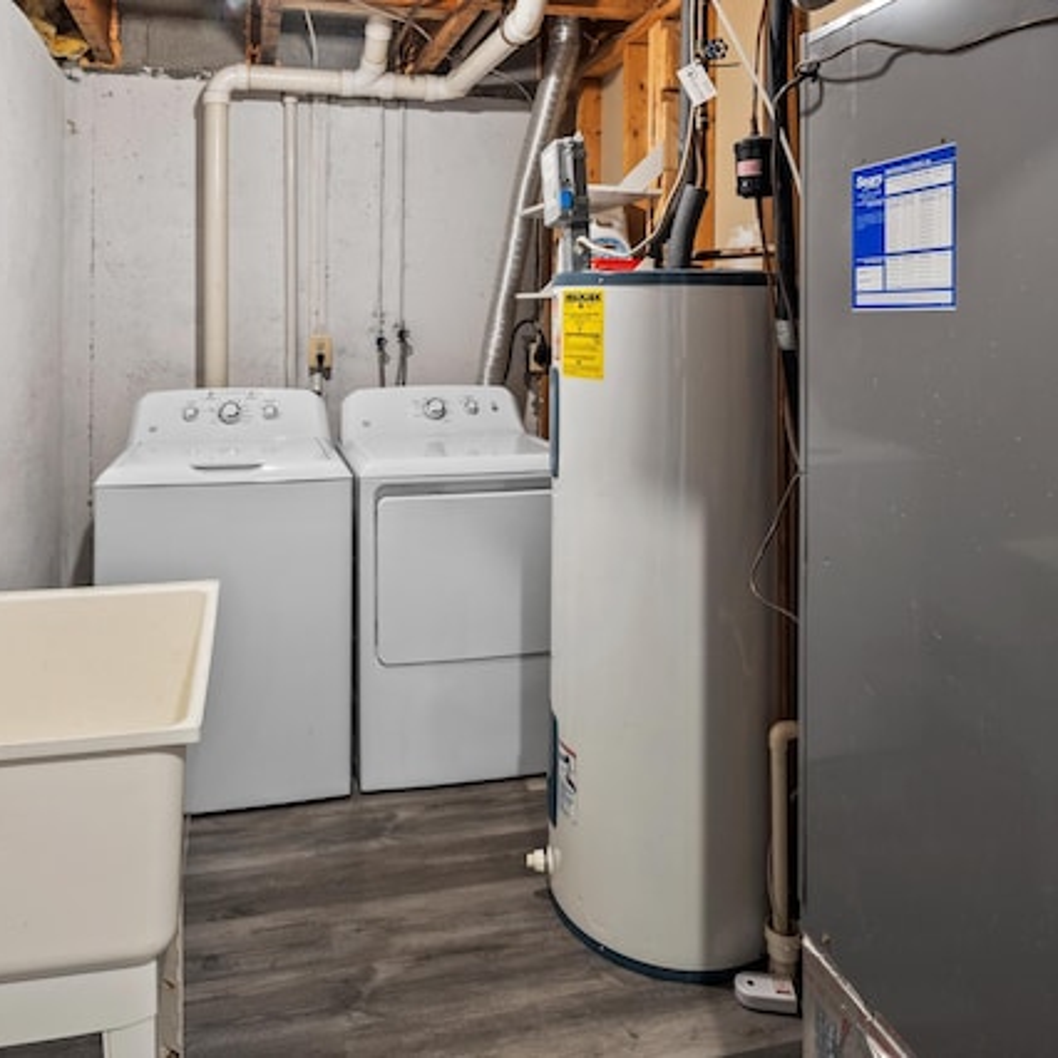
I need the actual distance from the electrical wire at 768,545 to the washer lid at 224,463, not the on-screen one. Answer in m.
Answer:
Roughly 1.47 metres
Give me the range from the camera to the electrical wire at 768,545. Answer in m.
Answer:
Roughly 2.27 metres
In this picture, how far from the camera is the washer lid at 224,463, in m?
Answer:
Roughly 3.13 metres
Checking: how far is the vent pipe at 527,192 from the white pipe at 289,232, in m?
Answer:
Roughly 0.79 metres
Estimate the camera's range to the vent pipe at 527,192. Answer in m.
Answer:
Roughly 3.79 metres
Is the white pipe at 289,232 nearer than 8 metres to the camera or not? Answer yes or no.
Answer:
Yes
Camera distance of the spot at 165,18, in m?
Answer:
Roughly 3.87 metres
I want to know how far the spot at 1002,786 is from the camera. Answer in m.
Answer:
Roughly 1.51 metres
